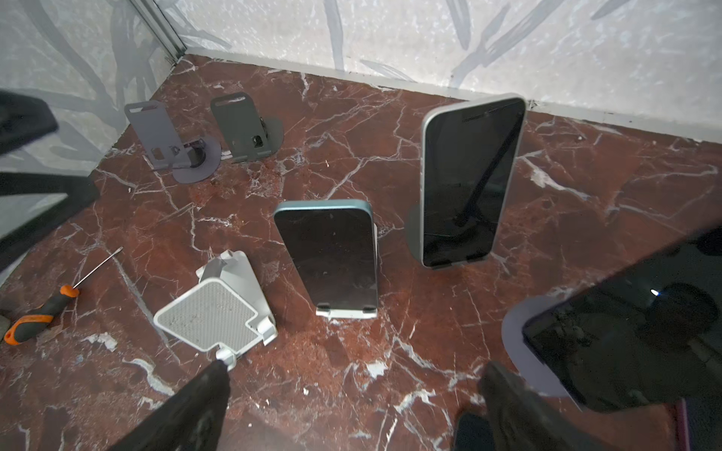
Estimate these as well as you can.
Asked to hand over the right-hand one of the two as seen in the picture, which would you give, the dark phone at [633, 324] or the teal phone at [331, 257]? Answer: the dark phone
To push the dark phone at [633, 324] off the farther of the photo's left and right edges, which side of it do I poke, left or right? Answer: right
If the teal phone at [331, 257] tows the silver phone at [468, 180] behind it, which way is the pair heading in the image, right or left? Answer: left
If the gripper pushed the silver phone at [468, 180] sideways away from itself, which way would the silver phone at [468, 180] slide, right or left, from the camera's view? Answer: right
